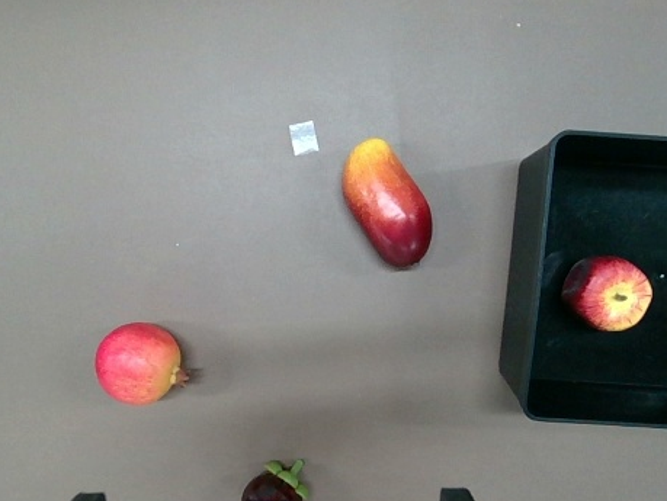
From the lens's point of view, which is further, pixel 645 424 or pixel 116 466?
pixel 116 466

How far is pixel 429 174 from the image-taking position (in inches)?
21.93

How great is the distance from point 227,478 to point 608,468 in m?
0.398

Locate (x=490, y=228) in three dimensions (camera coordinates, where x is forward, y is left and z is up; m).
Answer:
(0.562, -0.154, 0.021)

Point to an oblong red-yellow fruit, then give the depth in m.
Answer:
(388,205), 0.502 m

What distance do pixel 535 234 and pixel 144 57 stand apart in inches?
15.55

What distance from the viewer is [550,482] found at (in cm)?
57.8

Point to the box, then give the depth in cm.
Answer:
[525, 301], 49.2 cm

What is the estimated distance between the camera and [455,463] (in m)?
0.575

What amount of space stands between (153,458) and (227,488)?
84 mm

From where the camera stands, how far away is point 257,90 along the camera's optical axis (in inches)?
21.58

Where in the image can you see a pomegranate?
(138, 363)

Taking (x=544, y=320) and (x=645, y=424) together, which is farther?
(x=544, y=320)

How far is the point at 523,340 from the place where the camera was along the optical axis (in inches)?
19.09

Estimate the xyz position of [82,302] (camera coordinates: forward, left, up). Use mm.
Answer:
(557, 255, -53)

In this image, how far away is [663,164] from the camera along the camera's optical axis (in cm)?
55.8

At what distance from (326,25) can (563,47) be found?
0.738ft

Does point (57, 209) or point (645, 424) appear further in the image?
point (57, 209)

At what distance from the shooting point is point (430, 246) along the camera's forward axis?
1.841ft

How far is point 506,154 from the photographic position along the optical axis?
55.8 centimetres
